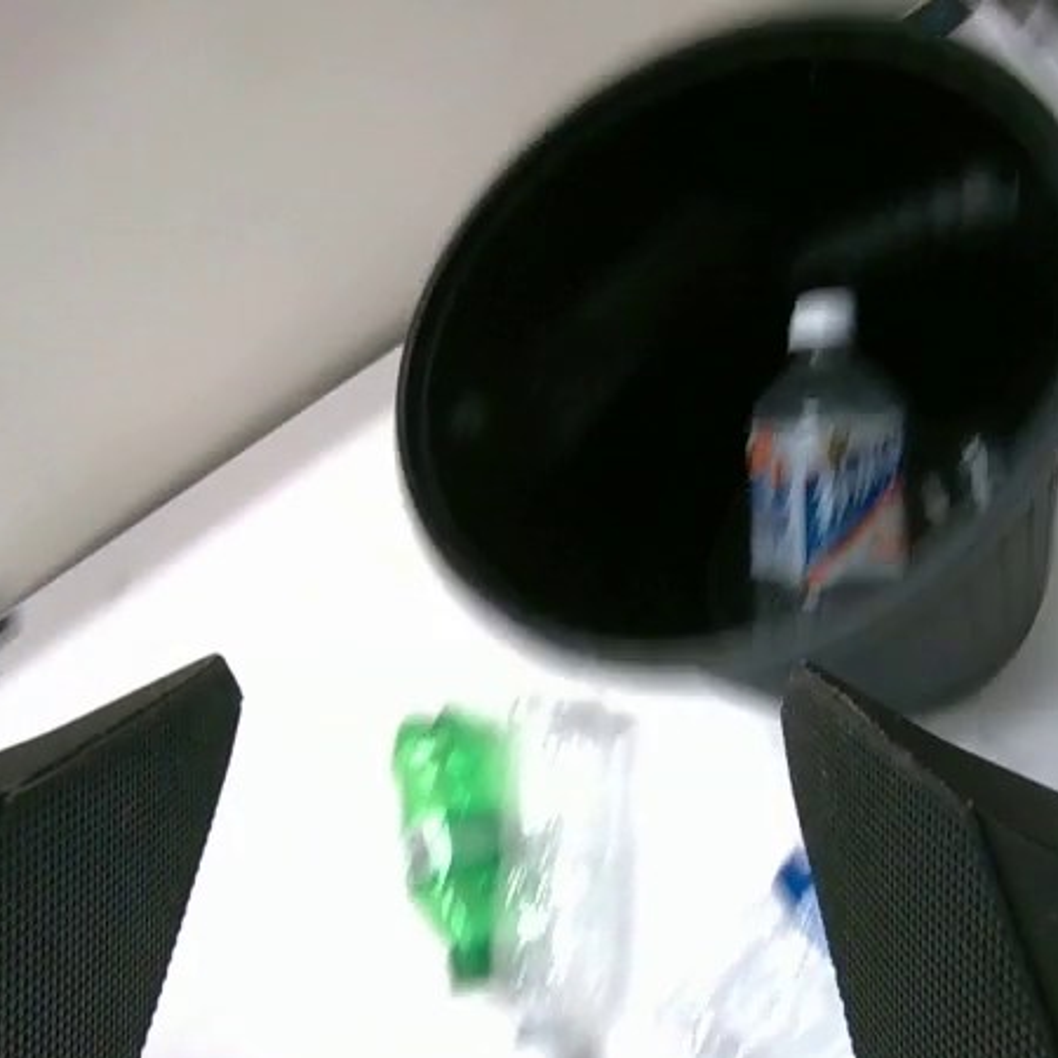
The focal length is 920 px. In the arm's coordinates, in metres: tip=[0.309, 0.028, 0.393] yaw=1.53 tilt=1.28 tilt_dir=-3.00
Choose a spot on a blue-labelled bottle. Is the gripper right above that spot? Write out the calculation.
Blue-labelled bottle: at (762, 1000)
Where the gripper would land: (924, 839)
Error right in the picture ~ -0.089 m
Error up in the picture ~ -0.079 m
Picture right, in the arm's axes = (cos(yaw), sin(yaw)) = (cos(1.53), sin(1.53)) = (0.041, 0.999)
Picture up, in the arm's axes = (-sin(yaw), cos(yaw)) = (-0.999, 0.041)
Move = error right * picture right + error up * picture up = -0.089 * (0.041, 0.999) + (-0.079) * (-0.999, 0.041) = (0.075, -0.092) m
Target = tip + move = (0.309, 0.028) + (0.075, -0.092) = (0.384, -0.064) m
Distance to move = sqrt(0.075**2 + (-0.092)**2) = 0.119 m
Lined up (within 0.02 m)? 0.119 >= 0.02, so no
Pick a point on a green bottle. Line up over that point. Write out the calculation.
Green bottle: at (440, 835)
Where the gripper would land: (924, 839)
Error right in the picture ~ -0.257 m
Error up in the picture ~ 0.006 m
Picture right, in the arm's axes = (cos(yaw), sin(yaw)) = (cos(1.53), sin(1.53)) = (0.041, 0.999)
Picture up, in the arm's axes = (-sin(yaw), cos(yaw)) = (-0.999, 0.041)
Move = error right * picture right + error up * picture up = -0.257 * (0.041, 0.999) + 0.006 * (-0.999, 0.041) = (-0.017, -0.256) m
Target = tip + move = (0.309, 0.028) + (-0.017, -0.256) = (0.292, -0.228) m
Distance to move = sqrt((-0.017)**2 + (-0.256)**2) = 0.257 m
Lined up before moving (within 0.02 m)? 0.257 >= 0.02, so no
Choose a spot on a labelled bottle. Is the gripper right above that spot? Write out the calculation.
Labelled bottle: at (821, 471)
Where the gripper would land: (924, 839)
Error right in the picture ~ -0.007 m
Error up in the picture ~ 0.158 m
Picture right, in the arm's axes = (cos(yaw), sin(yaw)) = (cos(1.53), sin(1.53)) = (0.041, 0.999)
Picture up, in the arm's axes = (-sin(yaw), cos(yaw)) = (-0.999, 0.041)
Move = error right * picture right + error up * picture up = -0.007 * (0.041, 0.999) + 0.158 * (-0.999, 0.041) = (-0.158, -0.001) m
Target = tip + move = (0.309, 0.028) + (-0.158, -0.001) = (0.151, 0.027) m
Distance to move = sqrt((-0.158)**2 + (-0.001)**2) = 0.158 m
Lined up (within 0.02 m)? 0.158 >= 0.02, so no
